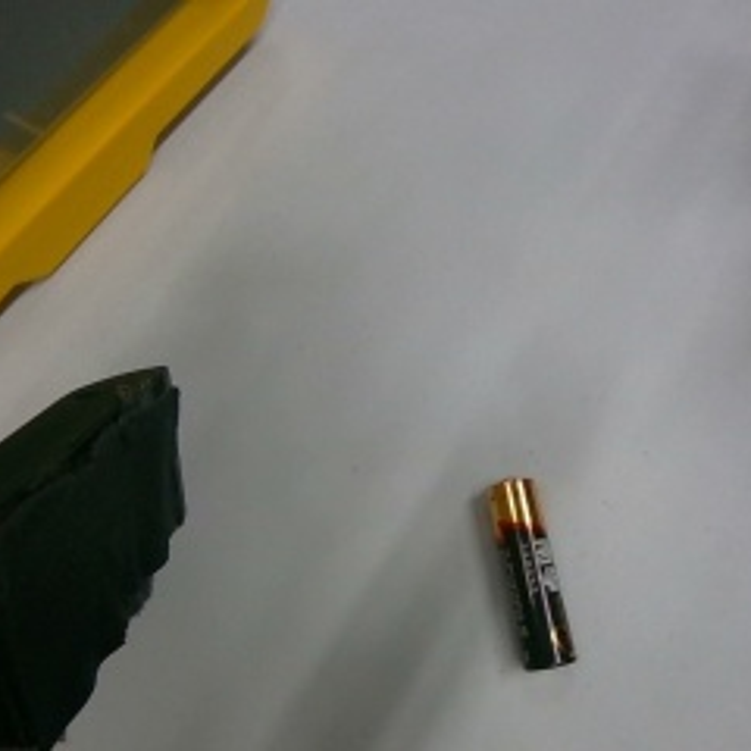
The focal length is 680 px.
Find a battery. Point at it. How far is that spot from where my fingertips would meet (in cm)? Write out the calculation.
Where the fingertips would meet: at (496, 415), depth: about 11.2 cm
Battery: at (530, 571), depth: about 17.4 cm
Ahead = object depth - fingertip depth = 17.4 - 11.2 = 6.2 cm
Right of the fingertips: about 1.5 cm
Down from the fingertips: about 4.4 cm
Straight-line distance = sqrt(ahead^2 + right^2 + down^2) = sqrt(6.2^2 + 1.5^2 + 4.4^2) = 7.7 cm
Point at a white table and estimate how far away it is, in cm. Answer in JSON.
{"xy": [649, 189], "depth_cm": 24.0}
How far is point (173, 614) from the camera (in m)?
0.177
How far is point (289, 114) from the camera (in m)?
0.238
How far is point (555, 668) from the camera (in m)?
0.180
